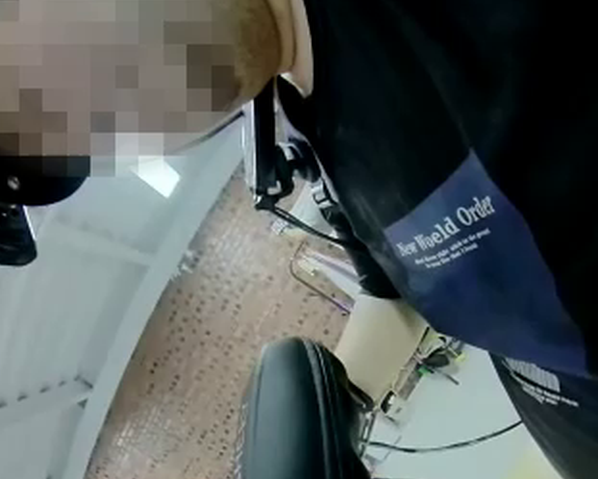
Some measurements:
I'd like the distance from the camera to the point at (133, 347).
2342 millimetres
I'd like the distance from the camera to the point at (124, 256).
2185 millimetres
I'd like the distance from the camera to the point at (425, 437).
1669 millimetres
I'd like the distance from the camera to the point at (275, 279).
2495 millimetres
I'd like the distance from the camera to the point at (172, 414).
2203 millimetres
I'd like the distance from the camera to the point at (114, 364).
2307 millimetres
